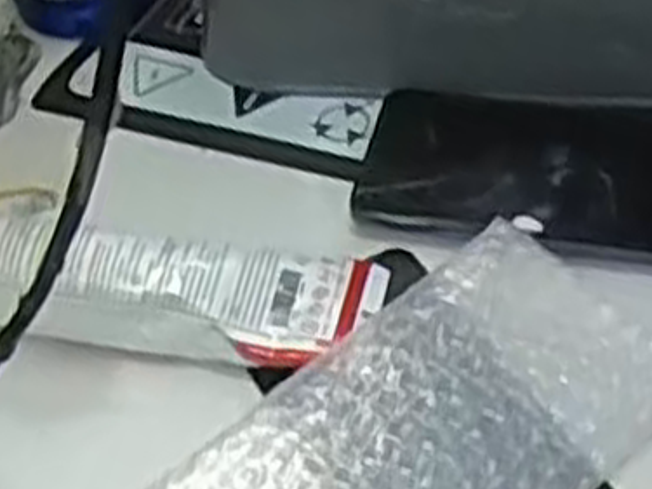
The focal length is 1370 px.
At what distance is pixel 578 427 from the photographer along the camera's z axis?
41.7 centimetres

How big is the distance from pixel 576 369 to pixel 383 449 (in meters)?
0.07

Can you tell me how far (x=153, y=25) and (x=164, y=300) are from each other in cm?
18.3

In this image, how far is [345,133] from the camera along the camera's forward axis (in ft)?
1.76

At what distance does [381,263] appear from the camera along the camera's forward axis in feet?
1.61

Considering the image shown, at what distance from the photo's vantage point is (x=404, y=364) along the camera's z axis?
42.4 centimetres

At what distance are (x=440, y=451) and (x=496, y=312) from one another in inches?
2.09

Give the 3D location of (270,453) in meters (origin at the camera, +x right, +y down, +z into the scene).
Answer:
(-0.016, 0.060, 0.405)

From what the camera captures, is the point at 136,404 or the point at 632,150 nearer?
the point at 136,404

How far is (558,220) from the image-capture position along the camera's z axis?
0.59 m

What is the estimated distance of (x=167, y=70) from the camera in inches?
22.52

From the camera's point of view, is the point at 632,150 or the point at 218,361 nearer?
the point at 218,361

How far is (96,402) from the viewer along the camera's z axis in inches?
17.82

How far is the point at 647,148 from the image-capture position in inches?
21.28

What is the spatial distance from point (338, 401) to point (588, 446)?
3.03 inches

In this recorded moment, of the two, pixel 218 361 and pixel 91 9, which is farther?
pixel 91 9

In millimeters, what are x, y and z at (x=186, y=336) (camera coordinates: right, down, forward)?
(-45, 30, 452)

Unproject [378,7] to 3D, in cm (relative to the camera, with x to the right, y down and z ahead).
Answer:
(2.1, -9.4, 54.5)

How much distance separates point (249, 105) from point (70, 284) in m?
0.13

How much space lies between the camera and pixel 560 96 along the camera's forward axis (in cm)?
55.7

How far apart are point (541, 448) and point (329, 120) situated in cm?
18.2
